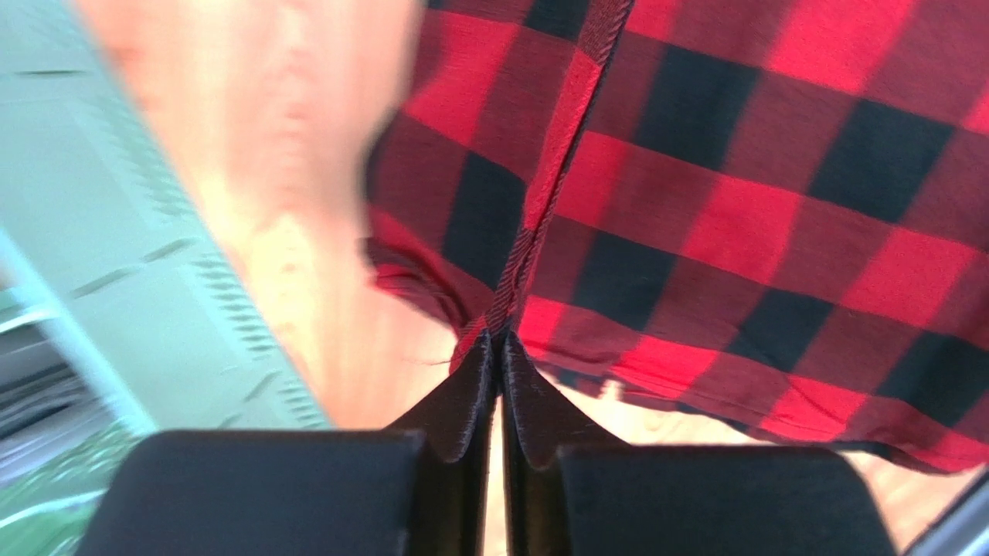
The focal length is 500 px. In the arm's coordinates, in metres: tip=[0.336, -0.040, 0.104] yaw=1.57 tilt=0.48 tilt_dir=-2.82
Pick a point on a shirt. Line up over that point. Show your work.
Shirt: pixel (742, 198)
Spot straight below the gripper: (533, 245)
Offset right in the image ≈ 0.088 m
Offset up in the image ≈ 0.025 m
Image right, in the arm's axes = (cos(yaw), sin(yaw)) = (cos(1.57), sin(1.57)) = (0.001, 1.000)
Image up, in the arm's axes = (-sin(yaw), cos(yaw)) = (-1.000, 0.001)
Move = offset right · image right + offset up · image up = 0.088 · (0.001, 1.000) + 0.025 · (-1.000, 0.001) = (-0.025, 0.088) m
New position = tip + move = (0.336, -0.040) + (-0.025, 0.088) = (0.311, 0.048) m
Distance to move = √((-0.025)² + 0.088²) = 0.091 m
Already lined up (within 0.02 m)? 0.091 ≥ 0.02, so no
